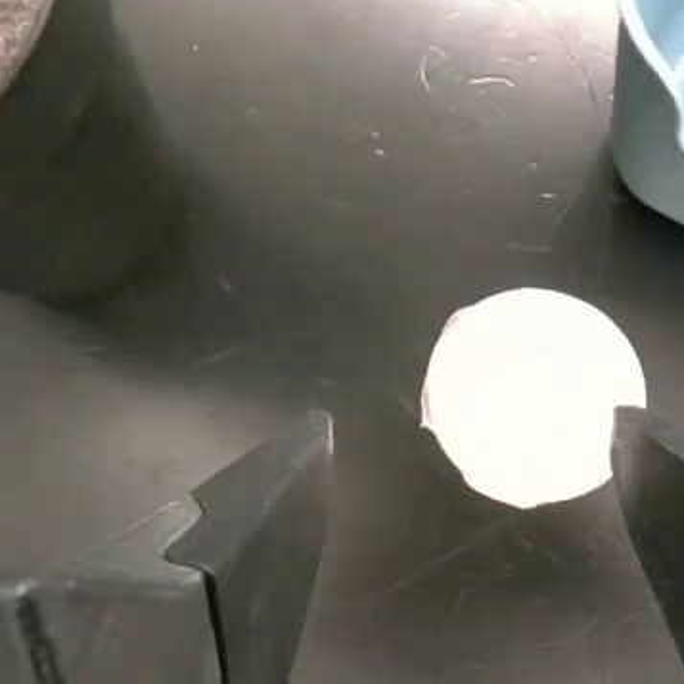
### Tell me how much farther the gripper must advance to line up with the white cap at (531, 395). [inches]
Estimated 0.9in.

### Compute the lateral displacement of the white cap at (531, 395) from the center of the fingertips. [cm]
Probably 1.2cm right.

